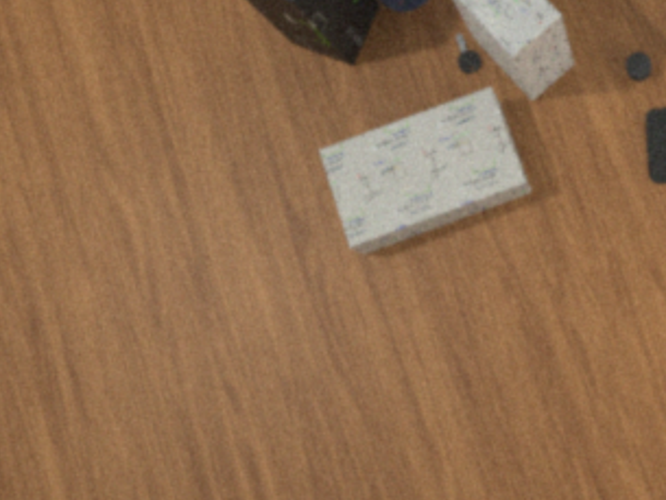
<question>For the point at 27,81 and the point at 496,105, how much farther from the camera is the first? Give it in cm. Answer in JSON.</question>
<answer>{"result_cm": 20.4}</answer>
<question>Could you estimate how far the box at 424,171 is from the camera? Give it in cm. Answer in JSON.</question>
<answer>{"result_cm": 106.9}</answer>
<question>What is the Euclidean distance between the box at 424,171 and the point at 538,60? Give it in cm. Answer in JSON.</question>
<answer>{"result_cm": 15.5}</answer>
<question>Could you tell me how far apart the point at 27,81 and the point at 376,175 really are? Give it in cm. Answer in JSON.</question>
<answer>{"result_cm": 41.5}</answer>
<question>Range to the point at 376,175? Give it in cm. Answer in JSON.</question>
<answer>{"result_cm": 108.2}</answer>
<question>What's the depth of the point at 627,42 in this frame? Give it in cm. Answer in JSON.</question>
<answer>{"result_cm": 108.0}</answer>
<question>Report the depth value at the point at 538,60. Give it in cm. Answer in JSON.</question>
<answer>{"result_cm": 100.8}</answer>
